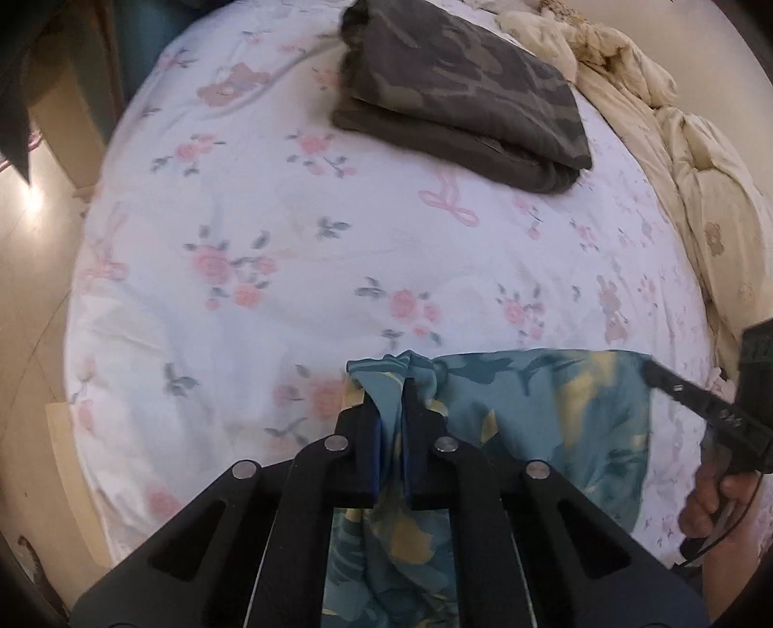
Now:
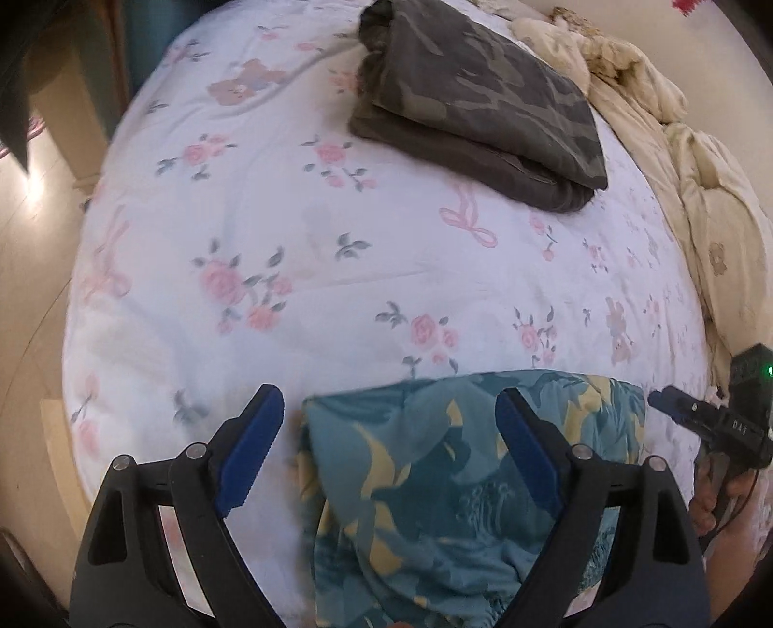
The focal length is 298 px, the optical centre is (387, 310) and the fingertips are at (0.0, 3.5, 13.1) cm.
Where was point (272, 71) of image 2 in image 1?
[257, 73]
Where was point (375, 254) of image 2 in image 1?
[355, 234]
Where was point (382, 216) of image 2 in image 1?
[362, 200]
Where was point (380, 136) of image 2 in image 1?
[361, 127]
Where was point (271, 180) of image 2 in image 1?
[257, 171]
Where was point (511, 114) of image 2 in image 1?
[489, 99]
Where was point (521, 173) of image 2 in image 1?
[501, 155]
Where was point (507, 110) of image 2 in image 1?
[484, 96]
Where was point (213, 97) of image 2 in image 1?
[202, 100]
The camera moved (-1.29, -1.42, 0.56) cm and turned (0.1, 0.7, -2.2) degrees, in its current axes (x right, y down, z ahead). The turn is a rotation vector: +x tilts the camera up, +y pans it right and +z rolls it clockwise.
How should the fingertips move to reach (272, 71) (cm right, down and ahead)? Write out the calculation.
In image 1: (257, 73)
Lens distortion: too large to triangulate
Depth ≈ 17.4 cm
Right of the camera ≈ -9.6 cm
Down from the camera ≈ -19.9 cm
Offset = (right, down, depth) - fingertips = (-9.6, -19.9, 17.4) - (0.0, 3.5, 13.1) = (-9.6, -23.4, 4.3) cm
Would closing now pinch that exact spot? no
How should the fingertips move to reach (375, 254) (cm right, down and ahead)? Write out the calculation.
In image 1: (355, 234)
Lens distortion: small
Without the rotation = (355, 234) rotated by (-0.1, -0.7, 2.2) degrees = (354, 233)
Disparity in x = 354 - 375 = -21 px
Pixels from centre = 354 - 387 = -33 px
Depth = (focal length × move right - pixels from centre × move ahead) / disparity = (298 × (-1.29) - (-33) × 0.56) / (-21) = (-384.42 - (-18.48)) / (-21) = -365.94 / (-21) = 17.4 cm
Right of the camera = (x - centre x) × depth / focal length = (375 - 387) × 17.4 / 298 = -0.7 cm
Down from the camera = (y - centre y) × depth / focal length = (254 - 310) × 17.4 / 298 = -3.3 cm
Offset = (right, down, depth) - fingertips = (-0.7, -3.3, 17.4) - (0.0, 3.5, 13.1) = (-0.7, -6.8, 4.3) cm
Would closing now pinch that exact spot? no
